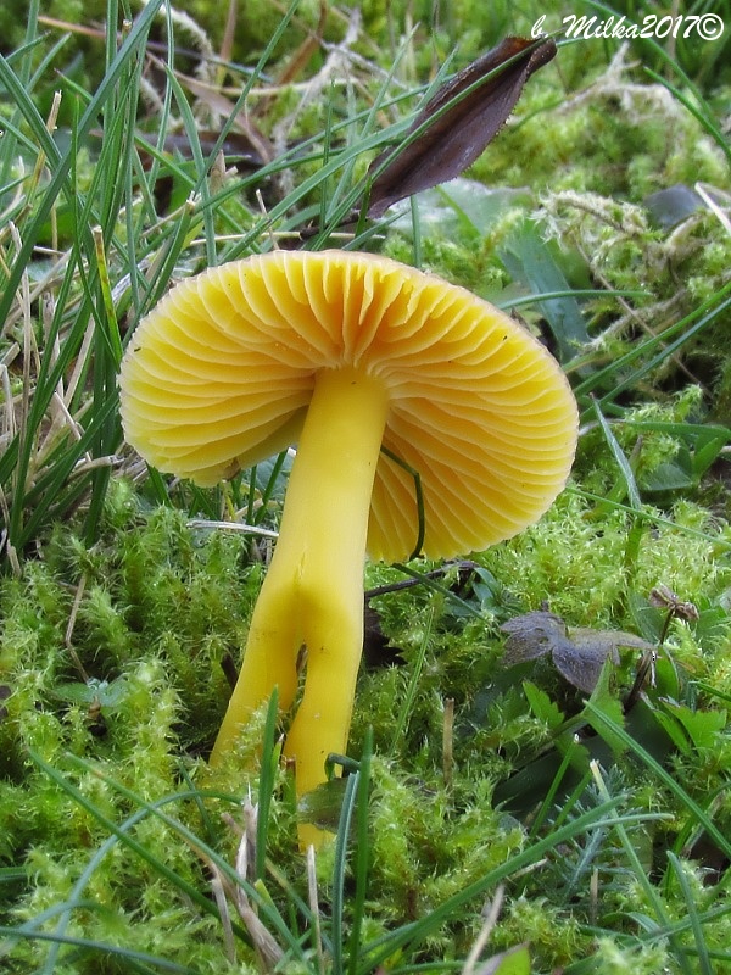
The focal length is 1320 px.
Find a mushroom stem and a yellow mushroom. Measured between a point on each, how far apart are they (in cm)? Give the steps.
Mushroom stem: at (317, 579), depth ≈ 12.0 cm
Yellow mushroom: at (353, 446), depth ≈ 12.4 cm
Offset in the image plane ≈ 1.3 cm
Depth offset = 12.4 - 12.0 = 0.4 cm
Distance = sqrt(offset in the image plane^2 + depth offset^2) = sqrt(1.3^2 + 0.4^2) = 1.4 cm
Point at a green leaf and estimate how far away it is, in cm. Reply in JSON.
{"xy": [546, 279], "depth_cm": 18.4}
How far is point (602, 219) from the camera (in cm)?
18.8
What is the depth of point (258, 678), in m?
0.121
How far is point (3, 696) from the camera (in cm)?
12.3
